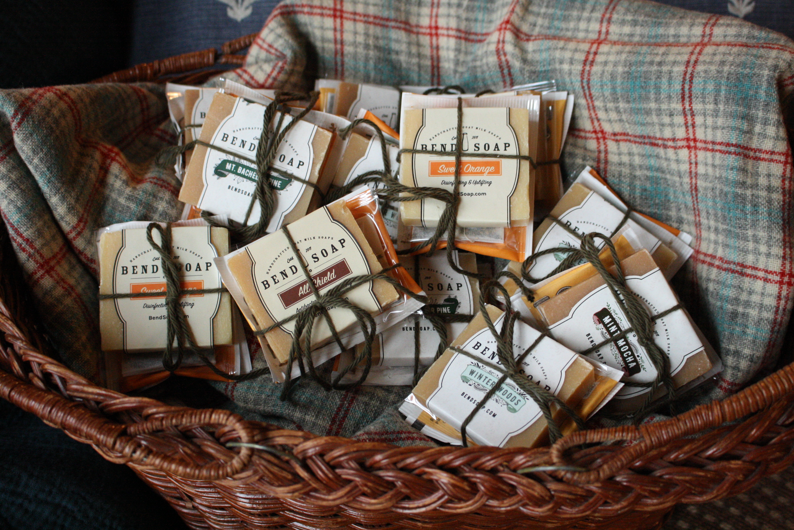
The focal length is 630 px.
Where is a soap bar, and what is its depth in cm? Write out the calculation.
Position in the image: (609, 318)
Endpoints: (560, 293), (712, 370)
Size in pixels = sqrt((712 - 560)^2 + (370 - 293)^2) = 170 px
Actual size ≈ 8.1 cm
Depth = focal length * actual size / size in pixels = 630 * 8.1 / 170 = 30.0 cm
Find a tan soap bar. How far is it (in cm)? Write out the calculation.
Position in the image: (510, 401)
Endpoints: (413, 391), (594, 378)
Size in pixels = sqrt((594 - 413)^2 + (391 - 378)^2) = 181 px
Actual size ≈ 8.2 cm
Depth = focal length * actual size / size in pixels = 630 * 8.2 / 181 = 28.5 cm
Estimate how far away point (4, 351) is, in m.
0.270
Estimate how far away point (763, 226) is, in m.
0.294
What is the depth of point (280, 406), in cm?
31.4
